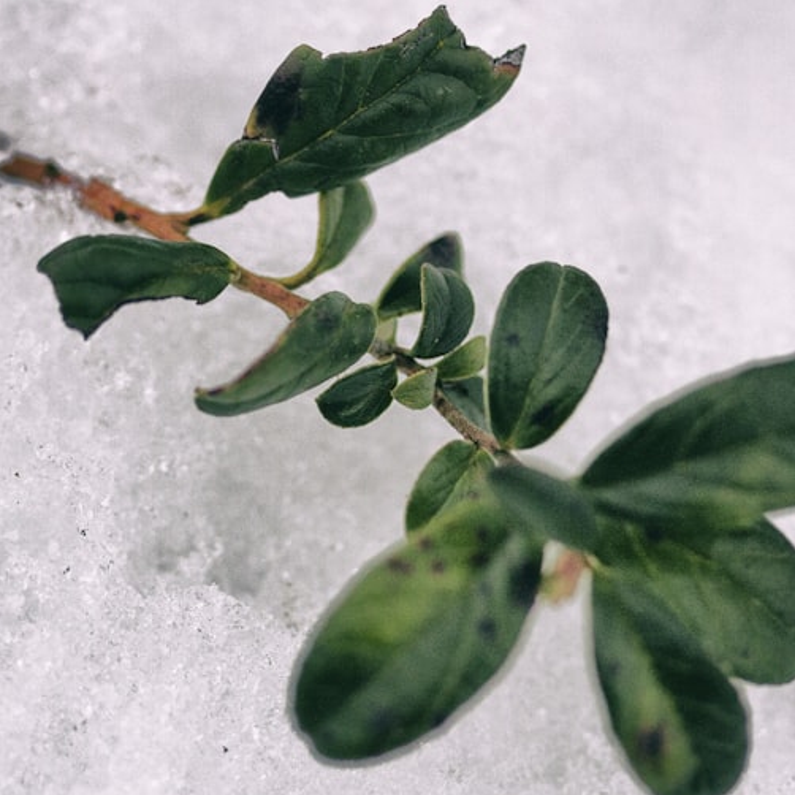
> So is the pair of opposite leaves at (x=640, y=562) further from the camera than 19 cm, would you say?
no
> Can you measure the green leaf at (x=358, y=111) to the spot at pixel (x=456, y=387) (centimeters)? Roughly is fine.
2 cm
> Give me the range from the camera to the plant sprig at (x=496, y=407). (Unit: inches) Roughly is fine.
3 in
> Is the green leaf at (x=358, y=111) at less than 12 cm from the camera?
yes
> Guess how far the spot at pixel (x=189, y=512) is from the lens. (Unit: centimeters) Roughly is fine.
10 cm
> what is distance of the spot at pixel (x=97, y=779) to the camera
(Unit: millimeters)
94 mm
